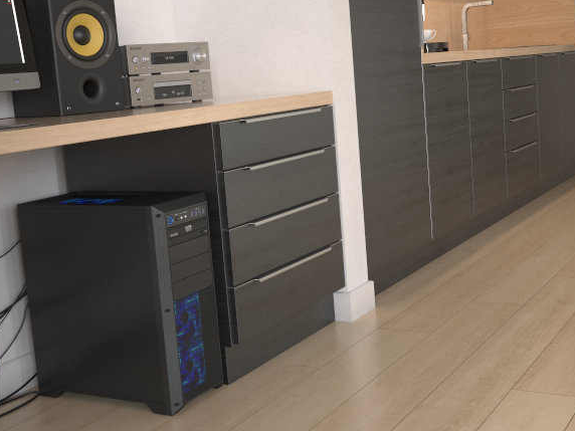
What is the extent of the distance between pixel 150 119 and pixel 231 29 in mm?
990

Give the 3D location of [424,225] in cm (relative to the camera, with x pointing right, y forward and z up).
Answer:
(54, 346, -4)

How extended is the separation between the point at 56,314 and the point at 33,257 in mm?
162

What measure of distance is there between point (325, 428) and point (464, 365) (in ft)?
1.71

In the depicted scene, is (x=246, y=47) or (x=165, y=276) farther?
(x=246, y=47)

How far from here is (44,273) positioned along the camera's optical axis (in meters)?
2.37

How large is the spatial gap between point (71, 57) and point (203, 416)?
0.97 m

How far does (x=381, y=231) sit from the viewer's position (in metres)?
3.12

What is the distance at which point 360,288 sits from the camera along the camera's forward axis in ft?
9.67

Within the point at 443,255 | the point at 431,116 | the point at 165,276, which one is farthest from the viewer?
the point at 443,255

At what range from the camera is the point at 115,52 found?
7.86ft

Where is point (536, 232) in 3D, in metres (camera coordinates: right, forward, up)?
(1.14, 4.06, -0.08)

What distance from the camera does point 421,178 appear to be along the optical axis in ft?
11.2

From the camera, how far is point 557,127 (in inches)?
205

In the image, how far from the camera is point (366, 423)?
208cm

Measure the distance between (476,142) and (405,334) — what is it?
1.51 meters

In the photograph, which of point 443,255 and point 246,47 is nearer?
point 246,47

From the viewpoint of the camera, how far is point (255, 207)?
243 cm

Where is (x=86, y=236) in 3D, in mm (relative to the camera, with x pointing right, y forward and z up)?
(-503, 2266, -52)

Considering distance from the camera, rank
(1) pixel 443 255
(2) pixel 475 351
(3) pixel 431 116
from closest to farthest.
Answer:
(2) pixel 475 351
(3) pixel 431 116
(1) pixel 443 255

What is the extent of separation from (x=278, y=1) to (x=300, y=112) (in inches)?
17.9

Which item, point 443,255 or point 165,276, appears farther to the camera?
point 443,255

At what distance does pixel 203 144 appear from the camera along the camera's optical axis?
7.59ft
